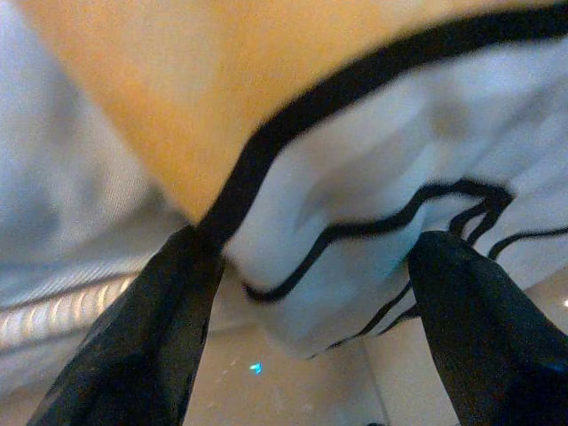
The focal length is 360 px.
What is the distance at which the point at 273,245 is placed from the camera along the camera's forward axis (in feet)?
0.24

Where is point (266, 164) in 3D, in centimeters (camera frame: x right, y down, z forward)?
(-0.4, -0.9, 6.3)

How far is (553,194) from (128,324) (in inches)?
4.47

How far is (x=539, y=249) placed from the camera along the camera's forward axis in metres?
0.13

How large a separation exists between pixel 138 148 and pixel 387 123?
46 millimetres

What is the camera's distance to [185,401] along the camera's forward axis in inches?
3.05

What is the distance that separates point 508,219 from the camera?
107 mm

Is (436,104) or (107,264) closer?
(436,104)

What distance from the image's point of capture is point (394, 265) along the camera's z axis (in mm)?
95

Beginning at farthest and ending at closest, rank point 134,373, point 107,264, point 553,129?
point 107,264 > point 553,129 > point 134,373

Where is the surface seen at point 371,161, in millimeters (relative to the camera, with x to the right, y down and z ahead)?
(16, -10, 67)

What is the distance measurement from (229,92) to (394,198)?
0.127ft

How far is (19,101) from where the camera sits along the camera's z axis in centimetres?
6.9

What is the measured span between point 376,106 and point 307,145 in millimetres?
14

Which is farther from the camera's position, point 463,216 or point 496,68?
point 463,216

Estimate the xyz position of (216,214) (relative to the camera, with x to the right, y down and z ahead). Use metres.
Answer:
(-0.014, 0.000, 0.069)

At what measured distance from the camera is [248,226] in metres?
0.07

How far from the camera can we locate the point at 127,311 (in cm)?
6.5

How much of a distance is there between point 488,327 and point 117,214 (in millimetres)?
84

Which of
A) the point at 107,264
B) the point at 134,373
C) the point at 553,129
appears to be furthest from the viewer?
the point at 107,264

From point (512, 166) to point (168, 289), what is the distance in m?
0.08

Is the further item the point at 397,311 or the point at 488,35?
the point at 397,311

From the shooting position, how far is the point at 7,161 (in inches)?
2.87
